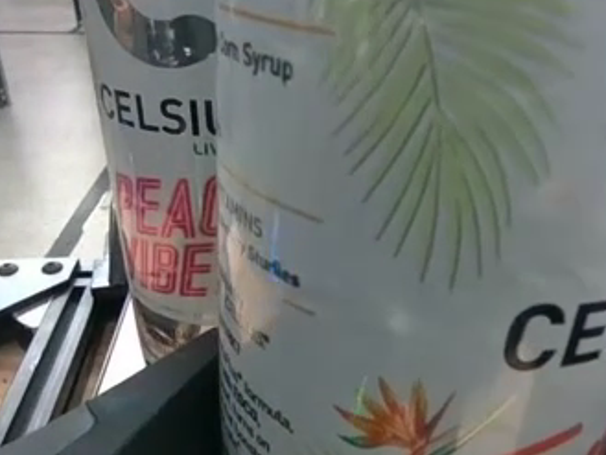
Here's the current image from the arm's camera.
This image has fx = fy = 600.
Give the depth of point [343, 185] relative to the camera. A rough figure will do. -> Maybe 5 cm.
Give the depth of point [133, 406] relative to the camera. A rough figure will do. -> Maybe 7 cm.
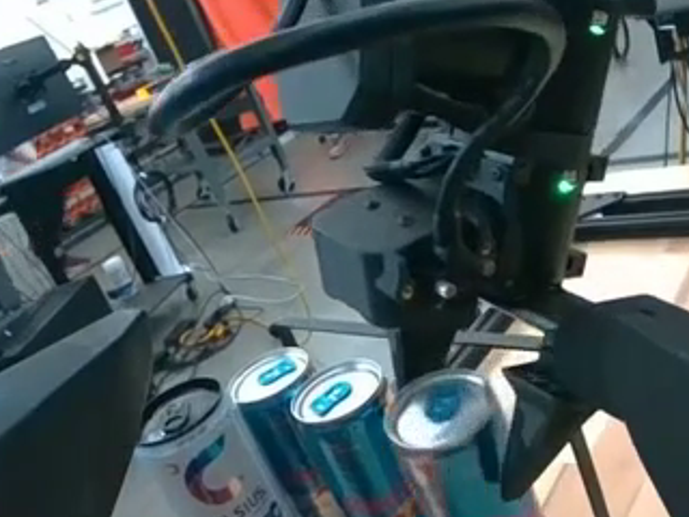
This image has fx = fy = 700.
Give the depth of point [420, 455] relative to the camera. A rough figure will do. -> Maybe 31 cm.
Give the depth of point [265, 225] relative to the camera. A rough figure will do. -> Maybe 422 cm.
